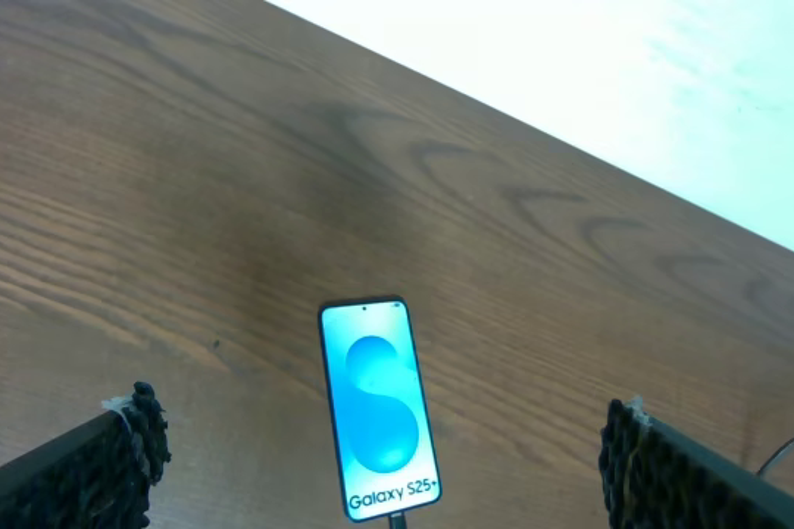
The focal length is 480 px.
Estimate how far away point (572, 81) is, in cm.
47.4
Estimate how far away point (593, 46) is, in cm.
43.6
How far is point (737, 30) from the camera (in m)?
0.395
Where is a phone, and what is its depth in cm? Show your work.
Location: (385, 450)
Opposite edges: (331, 413), (424, 398)
Size in the image = sqrt((424 - 331)^2 + (413 - 398)^2) = 94 px
Physical size: about 7.4 cm
Depth = focal length * physical size / size in the image = 480 * 7.4 / 94 = 37.8 cm
